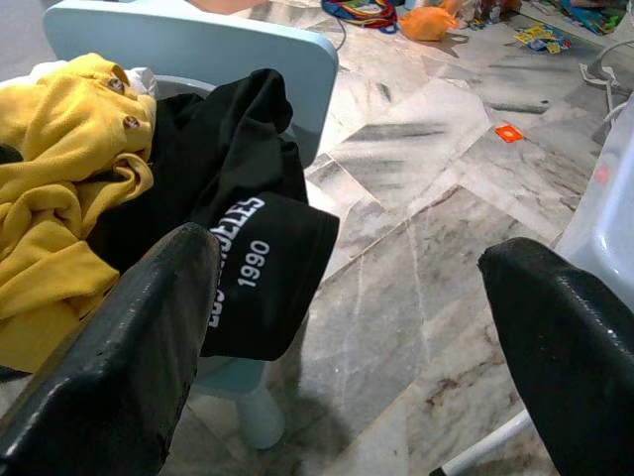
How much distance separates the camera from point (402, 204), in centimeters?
Approximately 113.2 cm.
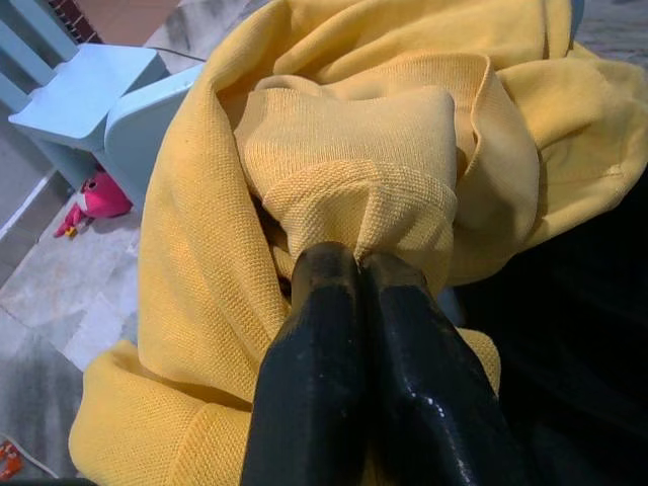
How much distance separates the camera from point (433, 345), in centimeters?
Approximately 6.1 cm.
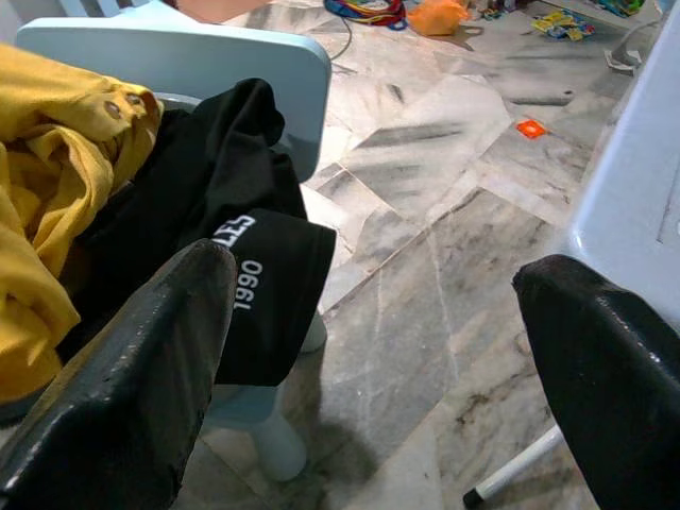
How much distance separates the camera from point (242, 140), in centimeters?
Approximately 38.8 cm.
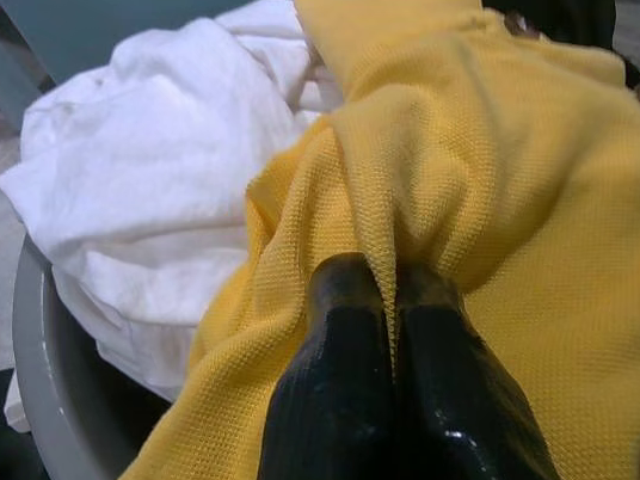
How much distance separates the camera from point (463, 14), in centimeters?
Approximately 14.4 cm.
